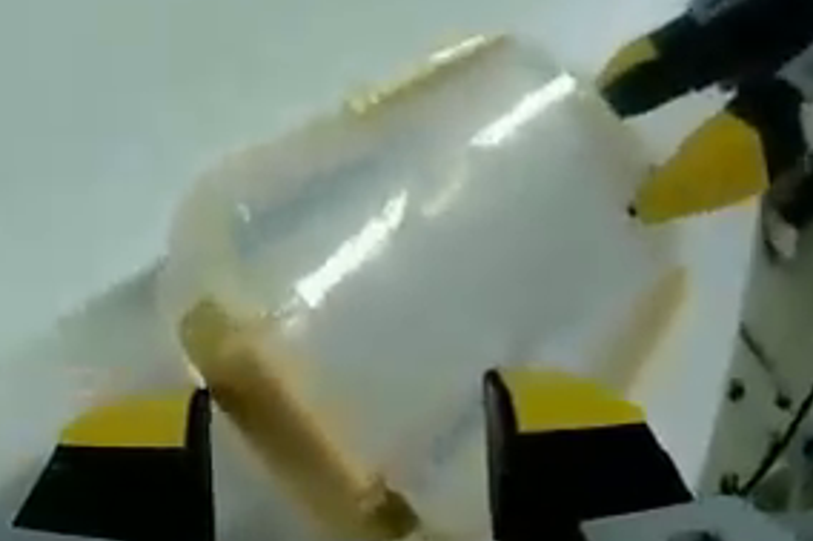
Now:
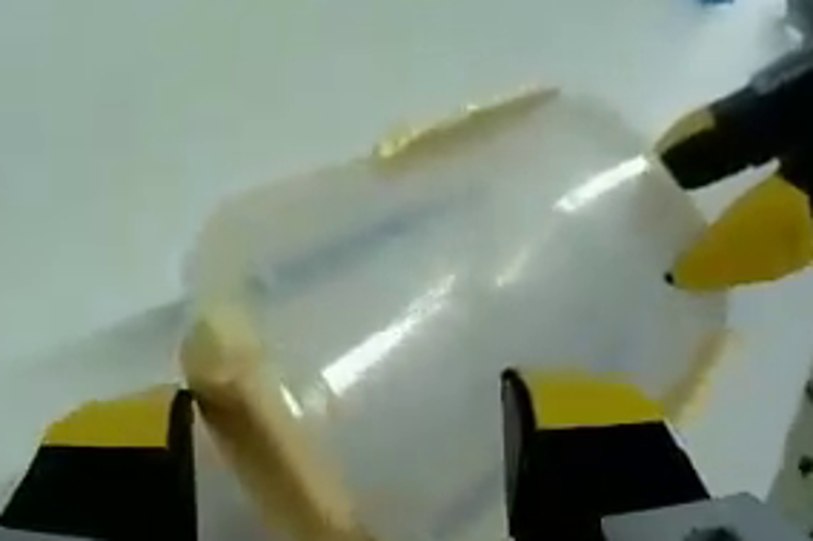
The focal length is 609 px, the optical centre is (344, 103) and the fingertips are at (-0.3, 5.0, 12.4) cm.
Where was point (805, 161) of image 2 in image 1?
[751, 98]
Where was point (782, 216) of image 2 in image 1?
[736, 152]
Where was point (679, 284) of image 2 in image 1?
[642, 217]
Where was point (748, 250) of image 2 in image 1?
[702, 185]
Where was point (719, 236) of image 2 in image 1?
[676, 171]
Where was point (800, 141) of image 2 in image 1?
[738, 78]
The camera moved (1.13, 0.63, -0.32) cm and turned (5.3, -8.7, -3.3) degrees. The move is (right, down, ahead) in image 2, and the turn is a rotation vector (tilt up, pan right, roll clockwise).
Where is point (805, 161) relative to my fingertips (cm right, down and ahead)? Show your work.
Match in image 1: (751, 98)
Lens distortion: too large to triangulate
Depth: about 15.0 cm
Right of the camera: about 14.5 cm
Down from the camera: about 1.8 cm
From the fingertips = (right, down, depth) - fingertips = (14.5, 1.8, 15.0) - (-0.3, 5.0, 12.4) = (14.8, -3.2, 2.6) cm
Would the fingertips close on that exact spot? no
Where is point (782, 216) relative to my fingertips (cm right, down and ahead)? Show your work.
Match in image 1: (736, 152)
Lens distortion: too large to triangulate
Depth: about 14.4 cm
Right of the camera: about 13.0 cm
Down from the camera: about 3.3 cm
From the fingertips = (right, down, depth) - fingertips = (13.0, 3.3, 14.4) - (-0.3, 5.0, 12.4) = (13.3, -1.7, 2.0) cm
Would the fingertips close on that exact spot? no
